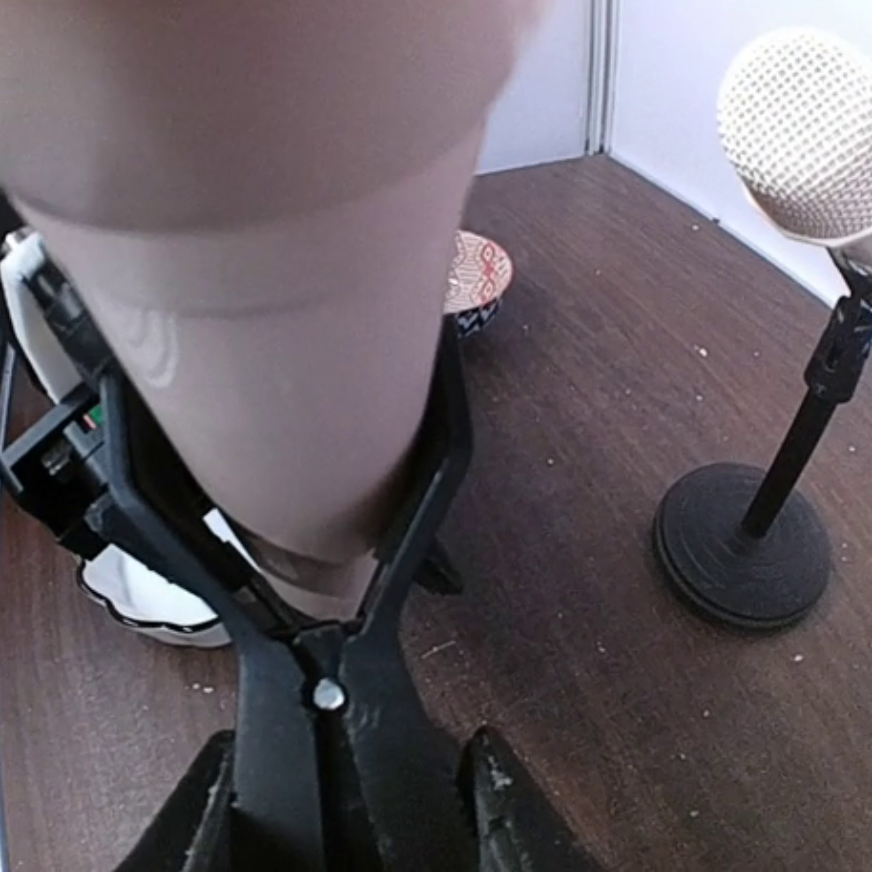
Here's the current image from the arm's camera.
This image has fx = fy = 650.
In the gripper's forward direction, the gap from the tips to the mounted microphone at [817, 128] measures 2.0 in.
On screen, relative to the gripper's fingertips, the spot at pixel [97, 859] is lower.
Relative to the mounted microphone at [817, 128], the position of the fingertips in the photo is lower.
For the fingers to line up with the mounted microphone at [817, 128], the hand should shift 3.7 in right.
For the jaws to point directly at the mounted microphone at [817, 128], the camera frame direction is up.
